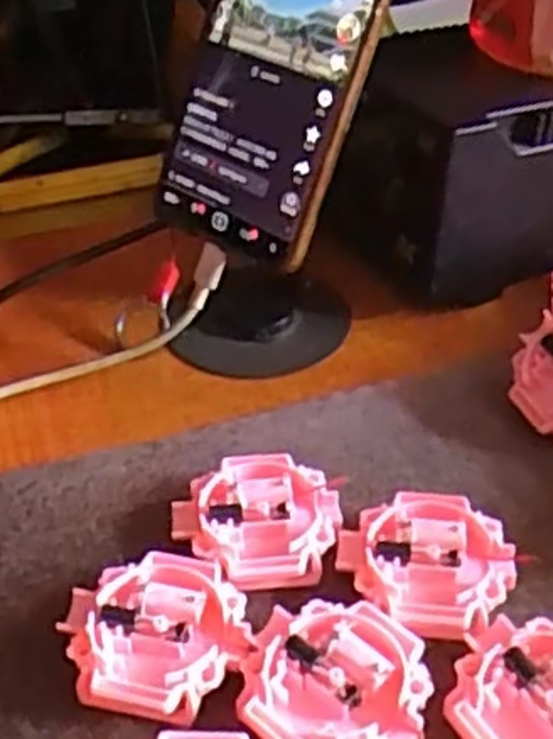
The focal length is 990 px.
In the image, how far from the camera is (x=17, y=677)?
11.83 inches

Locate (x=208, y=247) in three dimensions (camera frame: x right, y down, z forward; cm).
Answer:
(-2.7, -4.9, 39.9)

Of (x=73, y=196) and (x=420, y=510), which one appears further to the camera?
(x=73, y=196)

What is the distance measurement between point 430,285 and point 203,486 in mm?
149

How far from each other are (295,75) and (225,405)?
5.24 inches

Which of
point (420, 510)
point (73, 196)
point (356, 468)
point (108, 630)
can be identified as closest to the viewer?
point (108, 630)

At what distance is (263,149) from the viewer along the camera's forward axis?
1.245 feet

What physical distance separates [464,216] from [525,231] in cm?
4.2

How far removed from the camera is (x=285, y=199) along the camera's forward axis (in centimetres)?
37.2

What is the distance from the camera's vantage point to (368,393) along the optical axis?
398 mm

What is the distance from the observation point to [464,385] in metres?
0.404

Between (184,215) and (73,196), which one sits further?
(73,196)

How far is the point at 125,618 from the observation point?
11.75 inches

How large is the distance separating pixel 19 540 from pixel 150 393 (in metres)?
0.096

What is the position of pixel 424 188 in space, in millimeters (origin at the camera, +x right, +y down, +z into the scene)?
(66, -80, 439)

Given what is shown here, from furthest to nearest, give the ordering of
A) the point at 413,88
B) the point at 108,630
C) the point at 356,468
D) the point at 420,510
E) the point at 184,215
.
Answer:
1. the point at 413,88
2. the point at 184,215
3. the point at 356,468
4. the point at 420,510
5. the point at 108,630

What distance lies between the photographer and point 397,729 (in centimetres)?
27.2

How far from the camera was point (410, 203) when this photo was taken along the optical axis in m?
0.445

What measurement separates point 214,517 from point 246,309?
0.141 meters

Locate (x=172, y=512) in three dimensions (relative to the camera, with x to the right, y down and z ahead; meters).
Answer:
(-0.035, 0.048, 0.336)

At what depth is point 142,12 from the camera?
577 millimetres

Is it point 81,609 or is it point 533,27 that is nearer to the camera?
point 81,609

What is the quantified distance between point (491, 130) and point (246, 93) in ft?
0.332
